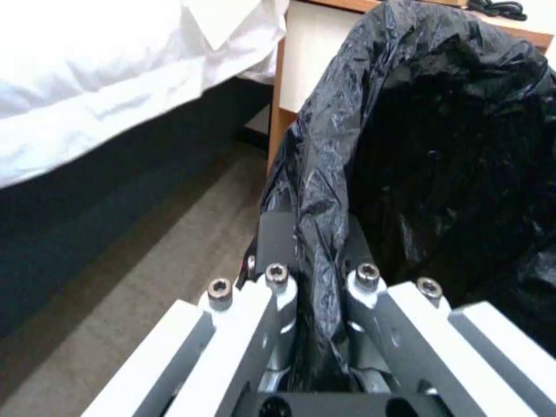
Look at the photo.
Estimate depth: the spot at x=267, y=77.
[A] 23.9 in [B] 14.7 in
[A] 23.9 in
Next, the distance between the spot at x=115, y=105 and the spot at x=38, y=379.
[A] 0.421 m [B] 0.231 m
[A] 0.421 m
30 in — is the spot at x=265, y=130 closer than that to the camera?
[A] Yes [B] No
[B] No
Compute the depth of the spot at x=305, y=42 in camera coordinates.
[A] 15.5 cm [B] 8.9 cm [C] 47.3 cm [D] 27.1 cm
[C] 47.3 cm
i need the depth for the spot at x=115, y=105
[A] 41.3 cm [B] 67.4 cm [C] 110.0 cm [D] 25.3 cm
[D] 25.3 cm
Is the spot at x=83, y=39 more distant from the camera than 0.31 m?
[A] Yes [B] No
[B] No
